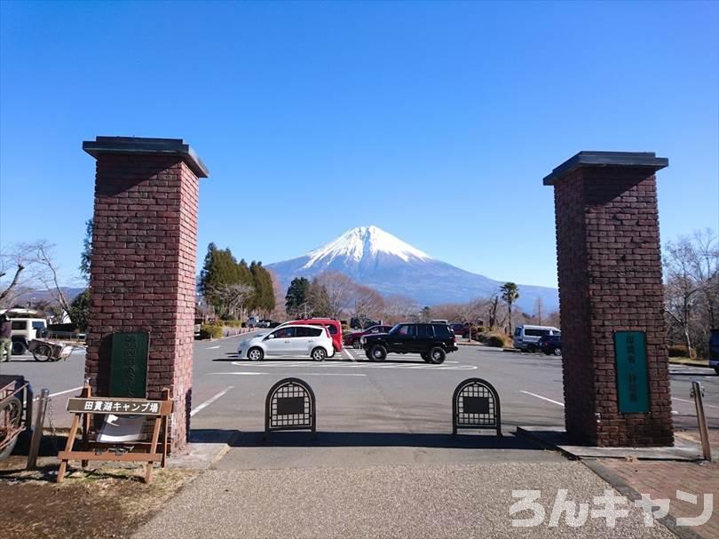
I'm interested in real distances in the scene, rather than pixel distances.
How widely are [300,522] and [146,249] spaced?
3989 mm

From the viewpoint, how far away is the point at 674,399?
43.3 ft

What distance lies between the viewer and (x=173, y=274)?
6.63 metres

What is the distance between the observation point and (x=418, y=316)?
7206cm

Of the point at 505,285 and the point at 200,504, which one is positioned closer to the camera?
the point at 200,504

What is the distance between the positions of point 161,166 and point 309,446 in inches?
171

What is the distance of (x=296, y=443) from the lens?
24.2 ft

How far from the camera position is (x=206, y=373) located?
17.0 metres

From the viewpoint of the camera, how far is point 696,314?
138 ft

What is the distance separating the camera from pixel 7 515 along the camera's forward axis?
4.64 metres

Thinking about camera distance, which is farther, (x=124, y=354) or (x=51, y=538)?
(x=124, y=354)

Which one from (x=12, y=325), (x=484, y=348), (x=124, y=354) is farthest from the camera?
(x=484, y=348)

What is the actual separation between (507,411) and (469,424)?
314cm

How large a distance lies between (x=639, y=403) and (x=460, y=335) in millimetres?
45601

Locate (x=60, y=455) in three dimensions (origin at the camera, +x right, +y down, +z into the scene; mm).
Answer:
(-3274, 2033, 5586)

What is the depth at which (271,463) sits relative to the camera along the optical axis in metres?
6.39

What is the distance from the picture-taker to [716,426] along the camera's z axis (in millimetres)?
9414

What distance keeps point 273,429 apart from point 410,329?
16.1 meters

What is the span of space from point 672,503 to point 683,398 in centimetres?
1001

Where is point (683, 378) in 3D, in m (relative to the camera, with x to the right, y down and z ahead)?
(12.36, 4.17, 19.47)

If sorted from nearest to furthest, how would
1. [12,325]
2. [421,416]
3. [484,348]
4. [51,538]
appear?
[51,538]
[421,416]
[12,325]
[484,348]

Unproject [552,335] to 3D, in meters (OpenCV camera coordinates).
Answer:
(12.38, 4.21, 32.69)
